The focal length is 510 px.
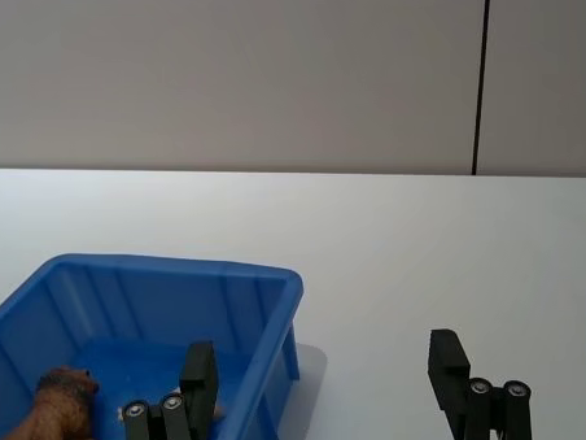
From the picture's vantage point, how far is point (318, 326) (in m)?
0.37

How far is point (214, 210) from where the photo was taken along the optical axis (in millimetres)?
518

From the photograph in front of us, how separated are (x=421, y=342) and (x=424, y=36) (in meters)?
0.28

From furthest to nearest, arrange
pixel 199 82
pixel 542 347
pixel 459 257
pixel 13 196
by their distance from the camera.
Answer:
pixel 13 196
pixel 199 82
pixel 459 257
pixel 542 347

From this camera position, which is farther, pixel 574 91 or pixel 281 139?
pixel 281 139

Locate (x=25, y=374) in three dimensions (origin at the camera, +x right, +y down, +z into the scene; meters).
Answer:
(-0.166, 0.096, 0.319)

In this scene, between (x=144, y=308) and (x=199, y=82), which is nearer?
(x=144, y=308)

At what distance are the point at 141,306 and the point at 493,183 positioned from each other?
34.7 centimetres

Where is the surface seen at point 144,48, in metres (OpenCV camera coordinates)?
(-0.154, -0.178, 0.532)

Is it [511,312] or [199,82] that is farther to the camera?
[199,82]

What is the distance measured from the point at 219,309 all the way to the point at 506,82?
33.6cm

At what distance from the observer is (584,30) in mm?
426

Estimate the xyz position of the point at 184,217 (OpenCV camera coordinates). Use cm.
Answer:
(-10.7, -0.3, 51.2)

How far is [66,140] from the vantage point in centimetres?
62.5

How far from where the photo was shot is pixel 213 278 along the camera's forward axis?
1.043 ft

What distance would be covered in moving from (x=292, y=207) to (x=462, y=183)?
6.71 inches

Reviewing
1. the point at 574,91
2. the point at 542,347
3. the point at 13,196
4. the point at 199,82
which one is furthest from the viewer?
the point at 13,196

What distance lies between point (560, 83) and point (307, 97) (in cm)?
23.8

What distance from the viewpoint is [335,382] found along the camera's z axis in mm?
324

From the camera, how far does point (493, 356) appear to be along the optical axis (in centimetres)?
32.5

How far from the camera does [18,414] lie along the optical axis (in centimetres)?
31.2

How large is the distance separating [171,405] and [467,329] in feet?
0.82

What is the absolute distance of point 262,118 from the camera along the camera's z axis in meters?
0.55
